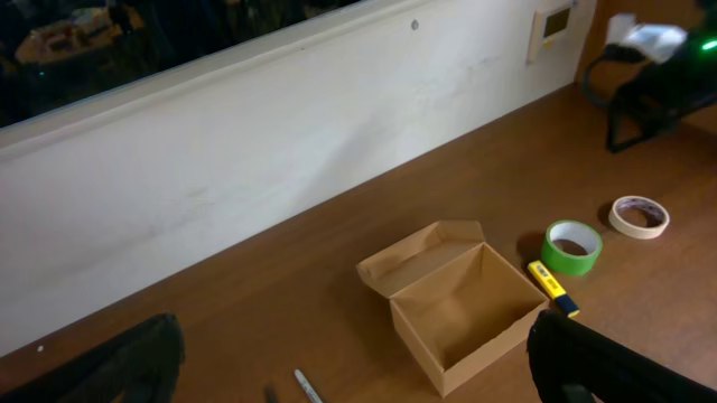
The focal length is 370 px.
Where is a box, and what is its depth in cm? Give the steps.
Position in the image: (466, 302)
Edges: (414, 234), (500, 356)
Apparent size = sqrt((500 - 414)^2 + (356 - 234)^2) = 149 px
Actual size: about 26.4 cm
Distance from the camera = focal length * actual size / apparent size = 370 * 26.4 / 149 = 65.6 cm
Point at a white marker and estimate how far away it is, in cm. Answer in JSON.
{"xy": [303, 380], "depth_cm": 59.1}
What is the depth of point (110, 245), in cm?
68.8
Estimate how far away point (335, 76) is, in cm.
71.3
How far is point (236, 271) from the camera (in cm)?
77.6
